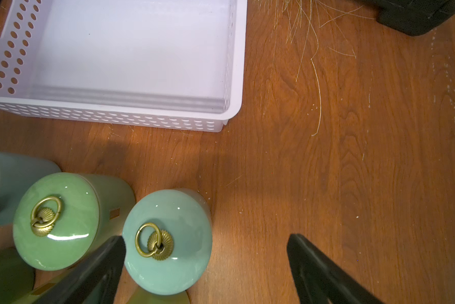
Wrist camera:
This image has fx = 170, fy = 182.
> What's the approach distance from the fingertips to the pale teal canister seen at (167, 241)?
0.029 m
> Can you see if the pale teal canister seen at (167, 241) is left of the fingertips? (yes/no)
yes
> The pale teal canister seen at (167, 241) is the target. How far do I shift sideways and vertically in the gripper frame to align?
left: 0.033 m and down: 0.035 m
